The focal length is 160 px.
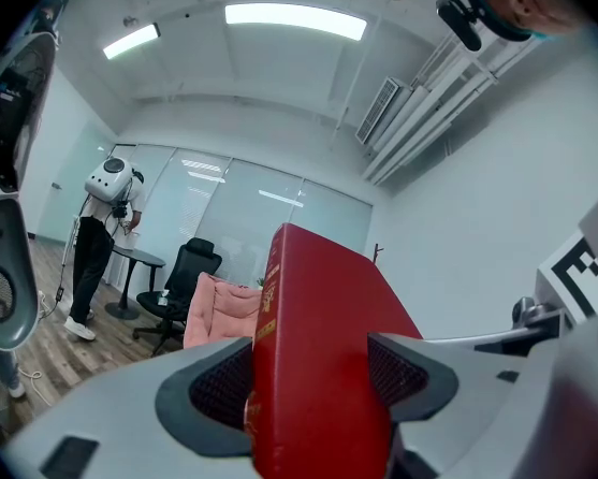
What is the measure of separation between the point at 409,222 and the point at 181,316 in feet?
8.01

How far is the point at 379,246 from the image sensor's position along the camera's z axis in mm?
2071

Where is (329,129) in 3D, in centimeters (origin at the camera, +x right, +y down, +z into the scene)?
(47.9, -187.3, 246.4)

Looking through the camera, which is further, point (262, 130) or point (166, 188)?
point (262, 130)

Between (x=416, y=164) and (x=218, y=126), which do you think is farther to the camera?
(x=218, y=126)

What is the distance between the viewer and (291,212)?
2.09 meters

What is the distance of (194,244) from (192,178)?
43.97 inches

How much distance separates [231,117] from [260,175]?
4.581ft

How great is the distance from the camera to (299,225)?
2063mm

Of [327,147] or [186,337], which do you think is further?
[327,147]

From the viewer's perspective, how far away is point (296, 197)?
215.1 centimetres

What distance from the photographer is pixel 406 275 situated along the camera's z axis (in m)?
1.44

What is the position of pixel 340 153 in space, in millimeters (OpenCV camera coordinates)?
(640, -1375, 2372)

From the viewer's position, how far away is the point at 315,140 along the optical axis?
2.38 m

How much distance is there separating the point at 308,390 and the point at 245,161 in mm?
2587

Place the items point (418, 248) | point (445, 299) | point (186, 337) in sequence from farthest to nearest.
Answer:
1. point (418, 248)
2. point (445, 299)
3. point (186, 337)

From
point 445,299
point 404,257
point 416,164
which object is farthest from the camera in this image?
point 416,164

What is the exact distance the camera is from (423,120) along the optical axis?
119.5 cm

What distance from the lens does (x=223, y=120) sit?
2.37 meters

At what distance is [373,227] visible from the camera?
2133 millimetres

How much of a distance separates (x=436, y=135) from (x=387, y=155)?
2.065 ft

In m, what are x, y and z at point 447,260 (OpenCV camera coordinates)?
(1.209, 0.147, 1.021)

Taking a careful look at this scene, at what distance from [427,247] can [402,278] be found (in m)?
0.42
